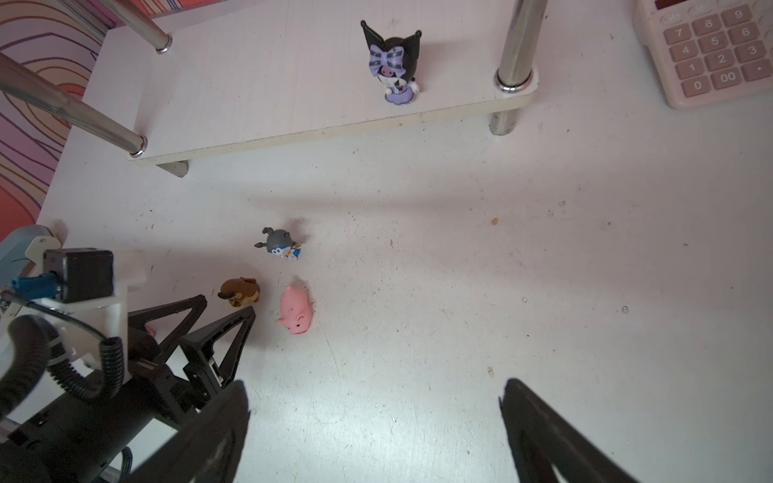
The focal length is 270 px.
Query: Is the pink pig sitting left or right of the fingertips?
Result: From what I can see, left.
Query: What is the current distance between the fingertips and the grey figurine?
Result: It measures 24.2 cm.
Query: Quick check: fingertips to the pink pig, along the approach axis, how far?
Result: Around 17.6 cm to go.
